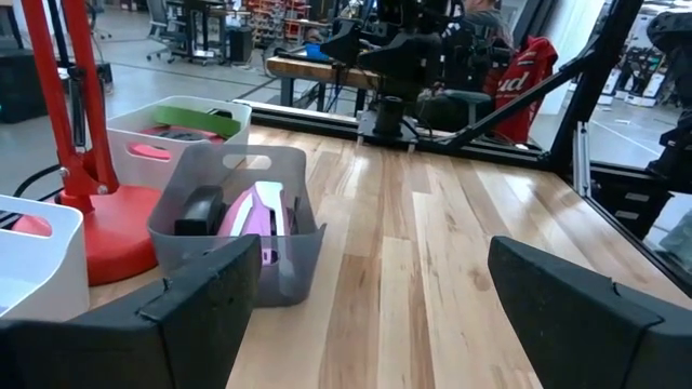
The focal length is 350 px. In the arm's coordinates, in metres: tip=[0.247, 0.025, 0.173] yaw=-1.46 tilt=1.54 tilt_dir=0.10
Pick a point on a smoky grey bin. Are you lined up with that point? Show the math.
Smoky grey bin: pixel (205, 168)
Going straight down, the gripper lands: below the image
Error right in the image ~ -0.168 m
Error up in the image ~ 0.296 m
Image right, in the arm's axes = (cos(yaw), sin(yaw)) = (cos(-1.46), sin(-1.46)) = (0.111, -0.994)
Image up, in the arm's axes = (-sin(yaw), cos(yaw)) = (0.994, 0.111)
Move = error right * image right + error up * image up = -0.168 * (0.111, -0.994) + 0.296 * (0.994, 0.111) = (0.276, 0.200) m
New position = tip + move = (0.247, 0.025) + (0.276, 0.200) = (0.523, 0.225) m
Distance to move = sqrt(0.276**2 + 0.200**2) = 0.341 m
Lined up (within 0.02 m)? 0.341 >= 0.02, so no
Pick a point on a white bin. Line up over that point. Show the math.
White bin: pixel (44, 284)
Going straight down, the gripper lands: below the image
Error right in the image ~ -0.201 m
Error up in the image ~ 0.097 m
Image right, in the arm's axes = (cos(yaw), sin(yaw)) = (cos(-1.46), sin(-1.46)) = (0.111, -0.994)
Image up, in the arm's axes = (-sin(yaw), cos(yaw)) = (0.994, 0.111)
Move = error right * image right + error up * image up = -0.201 * (0.111, -0.994) + 0.097 * (0.994, 0.111) = (0.074, 0.211) m
New position = tip + move = (0.247, 0.025) + (0.074, 0.211) = (0.321, 0.236) m
Distance to move = sqrt(0.074**2 + 0.211**2) = 0.224 m
Already lined up (within 0.02 m)? 0.224 >= 0.02, so no
